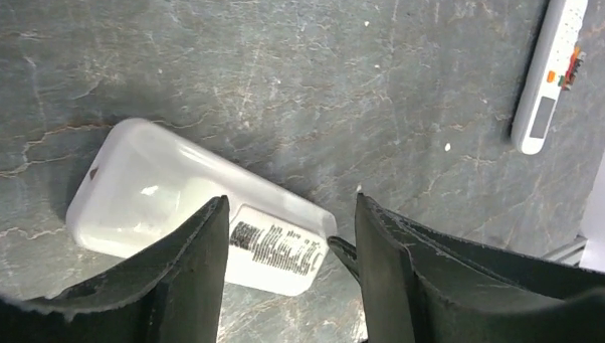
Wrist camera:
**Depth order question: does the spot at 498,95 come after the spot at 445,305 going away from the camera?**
yes

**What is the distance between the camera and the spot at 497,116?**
about 0.365 m

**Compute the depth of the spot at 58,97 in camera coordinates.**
about 0.142 m

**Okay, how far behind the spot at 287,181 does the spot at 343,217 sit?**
about 0.040 m

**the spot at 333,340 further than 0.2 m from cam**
yes

